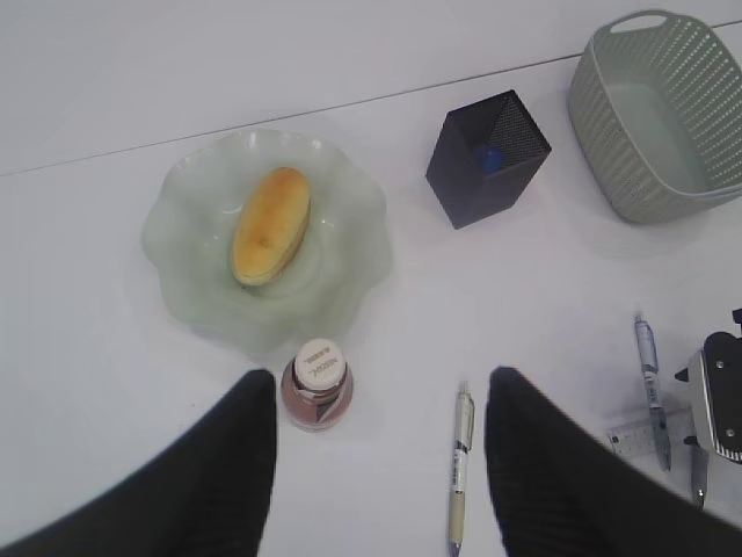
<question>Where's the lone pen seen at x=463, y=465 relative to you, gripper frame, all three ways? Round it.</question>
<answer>Right 3 in, then down 11 in, then forward 12 in</answer>
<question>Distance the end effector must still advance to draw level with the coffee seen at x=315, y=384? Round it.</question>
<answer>8 in</answer>
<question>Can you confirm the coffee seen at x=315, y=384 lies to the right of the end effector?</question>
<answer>No</answer>
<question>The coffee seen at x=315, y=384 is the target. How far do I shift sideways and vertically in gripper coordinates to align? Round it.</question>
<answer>Left 2 in, then down 5 in</answer>
